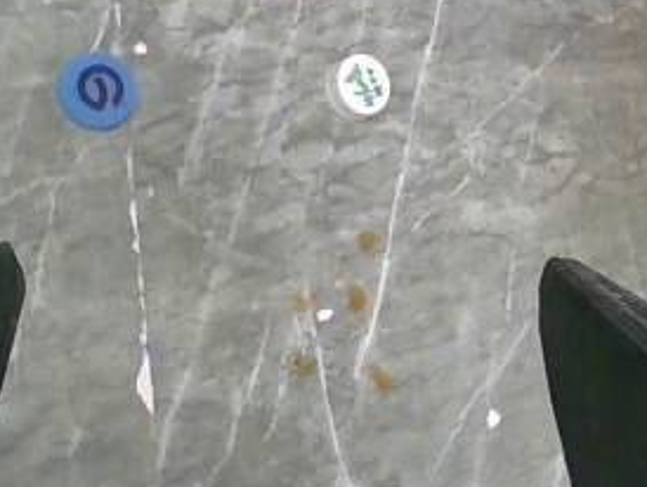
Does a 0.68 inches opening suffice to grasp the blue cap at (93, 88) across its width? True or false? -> false
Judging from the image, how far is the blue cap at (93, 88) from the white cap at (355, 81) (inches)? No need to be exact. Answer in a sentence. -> distance from the blue cap at (93, 88) to the white cap at (355, 81) is roughly 5 inches
